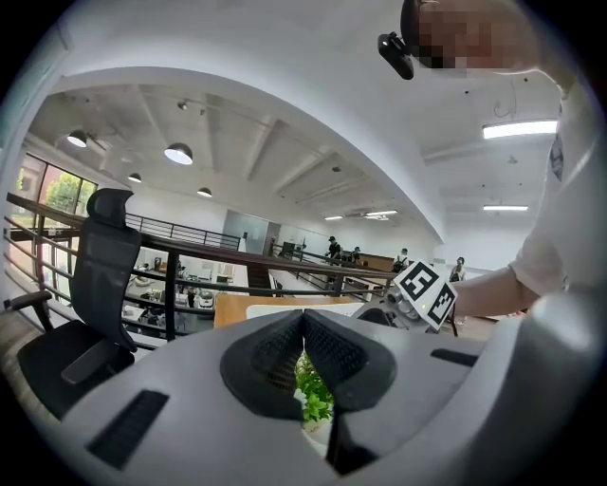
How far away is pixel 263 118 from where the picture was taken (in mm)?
2480

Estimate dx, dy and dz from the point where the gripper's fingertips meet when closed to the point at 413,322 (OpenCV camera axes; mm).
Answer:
(168, 74, 64)

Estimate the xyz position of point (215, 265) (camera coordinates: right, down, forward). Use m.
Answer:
(-3.755, 1.020, 5.602)

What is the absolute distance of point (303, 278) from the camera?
14.012 ft

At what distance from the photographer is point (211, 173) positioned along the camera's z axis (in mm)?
5025

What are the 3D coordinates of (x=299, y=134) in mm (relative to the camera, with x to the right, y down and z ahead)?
(-77, -2534, 2901)

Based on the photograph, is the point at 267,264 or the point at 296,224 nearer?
the point at 267,264

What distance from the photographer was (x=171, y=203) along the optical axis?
4.584 m

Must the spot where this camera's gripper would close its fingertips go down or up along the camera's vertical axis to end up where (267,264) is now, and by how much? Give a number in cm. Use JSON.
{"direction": "down", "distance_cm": 9.4}

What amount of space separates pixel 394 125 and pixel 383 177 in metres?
1.074

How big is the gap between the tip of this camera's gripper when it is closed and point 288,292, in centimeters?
99.8

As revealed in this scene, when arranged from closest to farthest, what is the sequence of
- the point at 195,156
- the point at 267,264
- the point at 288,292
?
the point at 267,264 → the point at 288,292 → the point at 195,156

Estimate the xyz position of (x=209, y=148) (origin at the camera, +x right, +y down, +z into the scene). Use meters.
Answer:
(-2.960, -2.964, 3.583)

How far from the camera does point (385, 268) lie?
5044 millimetres

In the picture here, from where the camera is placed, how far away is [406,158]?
1.792 m

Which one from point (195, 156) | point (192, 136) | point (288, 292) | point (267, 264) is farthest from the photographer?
point (195, 156)

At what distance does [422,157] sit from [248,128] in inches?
160.31

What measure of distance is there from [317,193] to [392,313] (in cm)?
577.9

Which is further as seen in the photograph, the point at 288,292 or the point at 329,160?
the point at 329,160

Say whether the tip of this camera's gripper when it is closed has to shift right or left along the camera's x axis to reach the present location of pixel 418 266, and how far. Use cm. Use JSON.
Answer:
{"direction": "right", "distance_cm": 19.2}

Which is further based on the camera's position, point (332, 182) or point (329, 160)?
point (332, 182)

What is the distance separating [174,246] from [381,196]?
213.78 inches

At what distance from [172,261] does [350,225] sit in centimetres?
677.1

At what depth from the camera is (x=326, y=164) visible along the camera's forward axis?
3.754 meters

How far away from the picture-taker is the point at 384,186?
1673 mm

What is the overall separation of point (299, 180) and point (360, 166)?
3967 millimetres

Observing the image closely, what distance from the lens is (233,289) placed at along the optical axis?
84.9 centimetres
